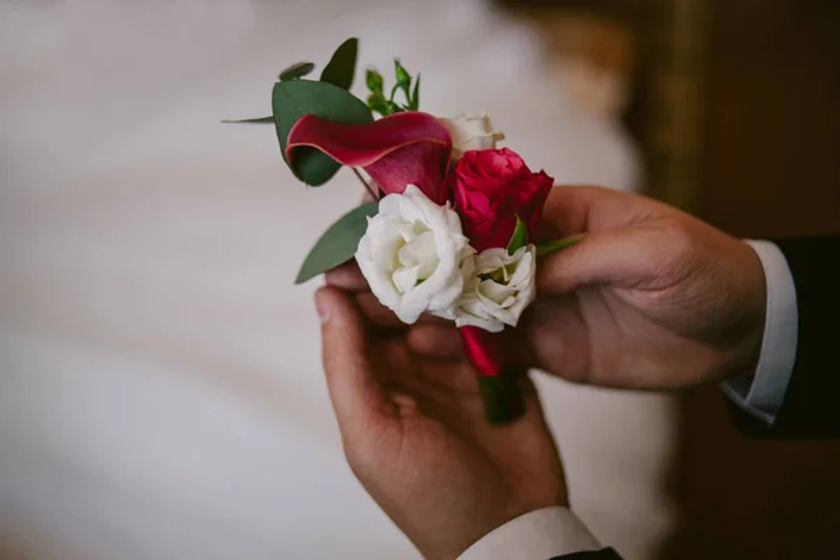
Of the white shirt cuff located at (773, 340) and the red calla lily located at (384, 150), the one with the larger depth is the white shirt cuff.
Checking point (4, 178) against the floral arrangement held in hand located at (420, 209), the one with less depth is the floral arrangement held in hand located at (420, 209).
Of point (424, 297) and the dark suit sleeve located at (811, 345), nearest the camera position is point (424, 297).
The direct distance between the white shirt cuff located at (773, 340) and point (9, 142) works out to 35.6 centimeters.
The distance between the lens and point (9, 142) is 50.7 centimeters.
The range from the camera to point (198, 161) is 59.0 centimeters.
